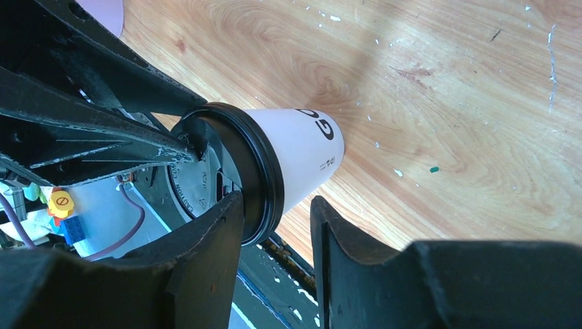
point (x=508, y=96) camera distance (mm): 170
point (x=294, y=170) distance from viewpoint (mm): 169
distance point (x=508, y=96) to point (x=215, y=20) (mm): 260
nearest to cam (point (x=215, y=20)|point (x=527, y=223)): point (x=527, y=223)
point (x=286, y=159) depth (mm): 164
straight-line distance point (x=294, y=170) to point (x=527, y=223) (mm): 148
point (x=157, y=214) → point (x=472, y=184) length (mm): 438
